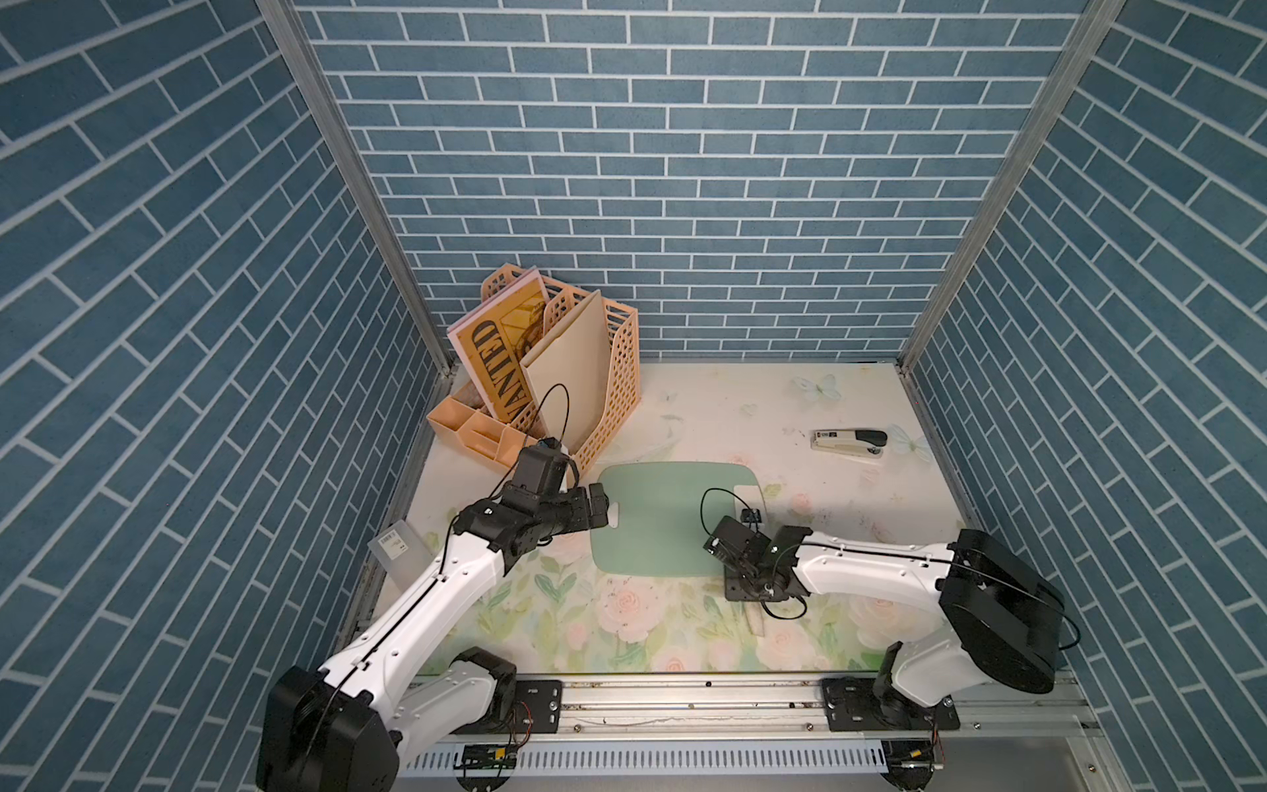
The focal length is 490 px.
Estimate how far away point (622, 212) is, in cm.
96.2
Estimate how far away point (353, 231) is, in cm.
90.9
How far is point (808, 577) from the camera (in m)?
0.591
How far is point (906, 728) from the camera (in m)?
0.678
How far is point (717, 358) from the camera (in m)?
1.263
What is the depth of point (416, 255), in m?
1.038
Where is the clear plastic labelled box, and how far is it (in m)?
(391, 548), 0.893 m
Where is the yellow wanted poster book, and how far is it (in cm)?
(491, 338), 92.4 cm
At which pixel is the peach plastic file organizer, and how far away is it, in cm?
(507, 274), 104.8 cm
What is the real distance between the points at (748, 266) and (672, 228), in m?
0.193
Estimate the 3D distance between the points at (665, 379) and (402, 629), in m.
0.853
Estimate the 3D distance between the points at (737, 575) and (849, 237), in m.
0.713
